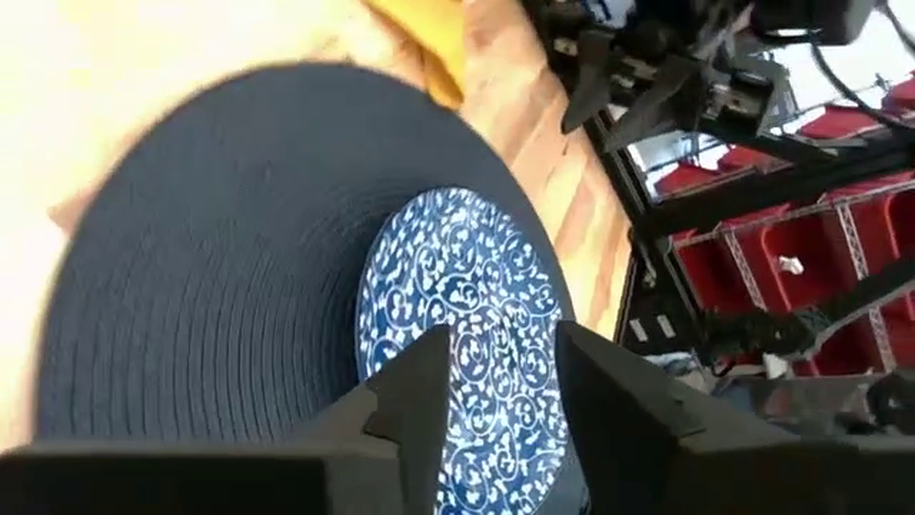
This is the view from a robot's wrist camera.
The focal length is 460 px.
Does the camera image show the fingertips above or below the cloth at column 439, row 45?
below

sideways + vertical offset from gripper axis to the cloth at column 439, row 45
left by 1.1 in, then up by 3.6 in

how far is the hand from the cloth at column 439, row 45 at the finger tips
12.2 in

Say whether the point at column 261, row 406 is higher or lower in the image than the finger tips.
lower

